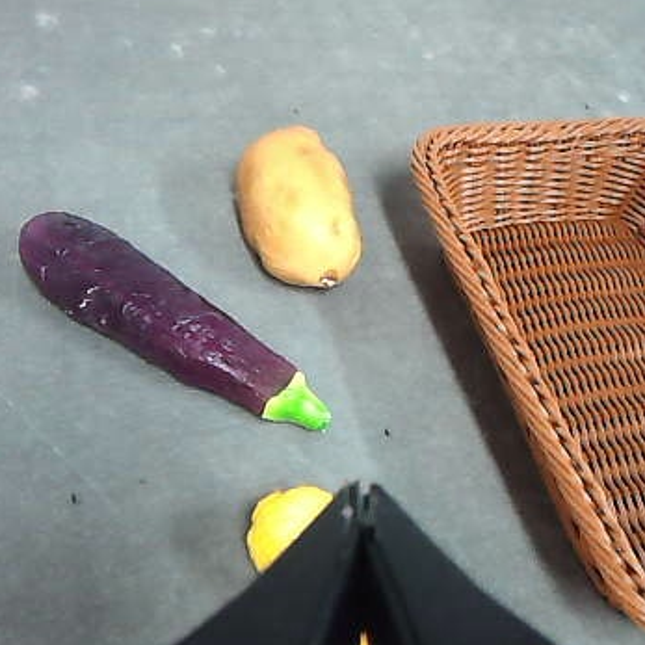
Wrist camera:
If a pointer landed on the eggplant at (x=80, y=264) when it was meant for the tan potato at (x=300, y=227), which direction would correct it, left or right?
right
If the tan potato at (x=300, y=227) were knocked directly away from the eggplant at (x=80, y=264), would it slide toward the right or left edge of the picture?
right
